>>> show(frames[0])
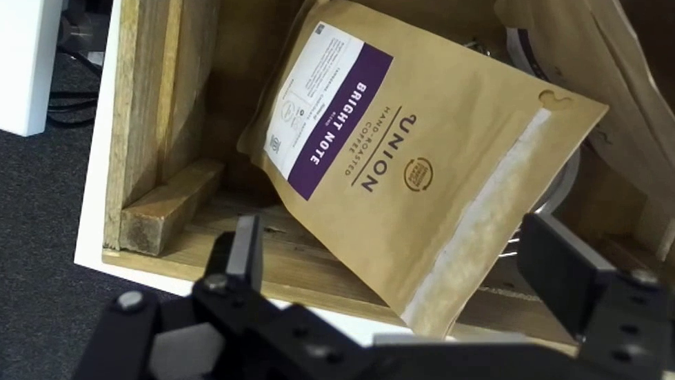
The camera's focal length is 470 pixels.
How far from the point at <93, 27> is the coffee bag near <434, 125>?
33.6 cm

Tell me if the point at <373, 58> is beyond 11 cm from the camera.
yes

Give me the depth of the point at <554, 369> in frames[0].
8.6 cm

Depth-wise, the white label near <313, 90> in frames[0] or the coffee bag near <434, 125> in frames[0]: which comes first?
the coffee bag

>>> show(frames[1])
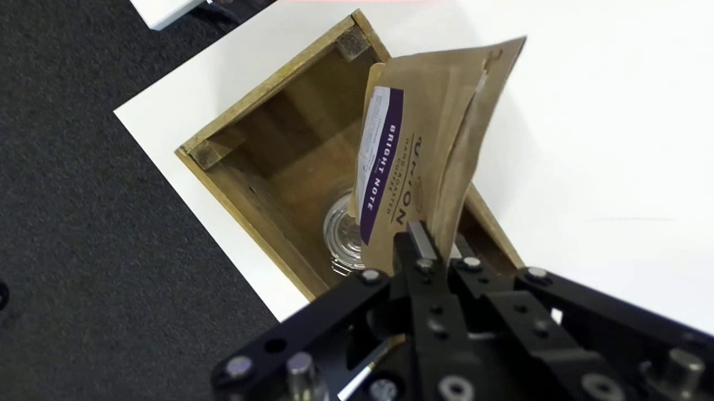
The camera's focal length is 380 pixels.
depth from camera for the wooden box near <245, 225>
39.7 cm

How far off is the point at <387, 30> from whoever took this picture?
47.1 cm

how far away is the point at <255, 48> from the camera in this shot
47.3 cm

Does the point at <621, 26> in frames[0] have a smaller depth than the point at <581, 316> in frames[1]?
no

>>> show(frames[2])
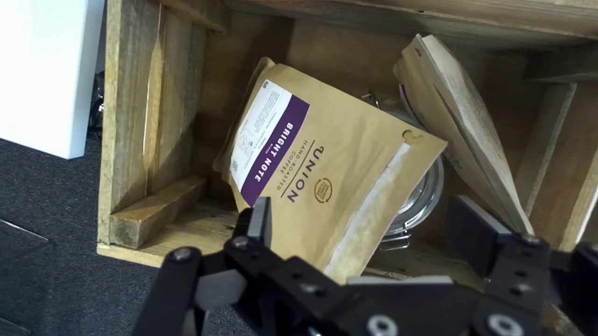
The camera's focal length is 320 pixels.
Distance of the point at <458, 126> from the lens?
15.6 cm

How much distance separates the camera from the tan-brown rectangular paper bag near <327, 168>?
21.9 cm

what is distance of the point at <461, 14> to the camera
22.5 cm

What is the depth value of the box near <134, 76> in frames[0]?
22.3 cm

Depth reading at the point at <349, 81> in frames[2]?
32.4 cm

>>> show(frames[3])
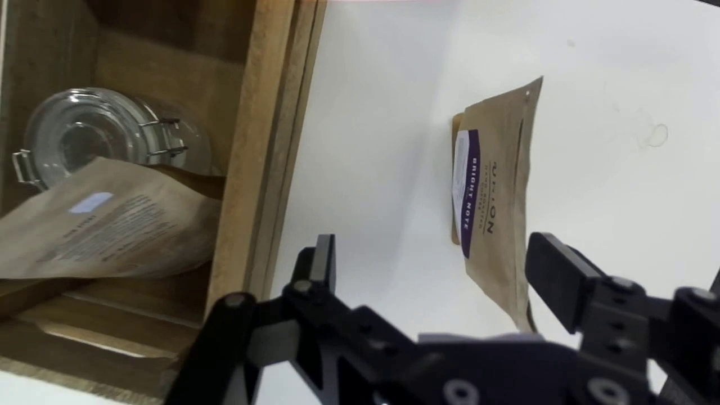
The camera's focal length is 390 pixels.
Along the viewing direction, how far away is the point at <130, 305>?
38.4 cm

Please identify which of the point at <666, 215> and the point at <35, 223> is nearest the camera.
the point at <35, 223>

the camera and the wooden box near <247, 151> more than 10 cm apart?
yes

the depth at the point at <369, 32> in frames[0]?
26.8 cm

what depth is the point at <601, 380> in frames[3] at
7.2 cm

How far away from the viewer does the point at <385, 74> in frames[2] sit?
31.9 cm

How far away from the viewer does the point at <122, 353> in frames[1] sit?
155.7 cm

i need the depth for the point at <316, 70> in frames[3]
36.7 cm

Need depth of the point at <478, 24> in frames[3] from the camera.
35.0 cm

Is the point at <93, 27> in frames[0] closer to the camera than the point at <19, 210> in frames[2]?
yes

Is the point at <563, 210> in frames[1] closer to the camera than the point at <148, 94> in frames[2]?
no

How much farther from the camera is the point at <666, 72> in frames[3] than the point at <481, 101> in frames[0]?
12.0 cm

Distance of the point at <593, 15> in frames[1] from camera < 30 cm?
no

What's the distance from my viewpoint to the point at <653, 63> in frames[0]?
34.6 cm

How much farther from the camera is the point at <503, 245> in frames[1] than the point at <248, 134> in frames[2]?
13.6 cm

